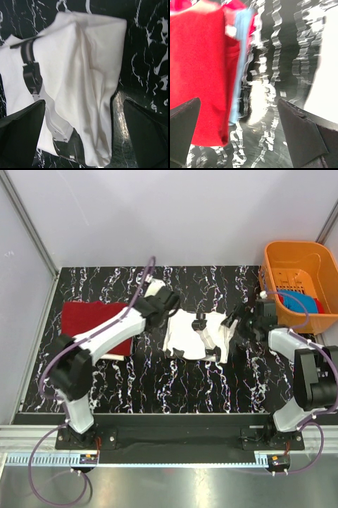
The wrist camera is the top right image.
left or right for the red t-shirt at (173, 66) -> Left
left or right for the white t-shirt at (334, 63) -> Right
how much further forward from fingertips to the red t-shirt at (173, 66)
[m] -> Around 0.085 m
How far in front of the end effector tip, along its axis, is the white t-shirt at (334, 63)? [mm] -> Around 88 mm
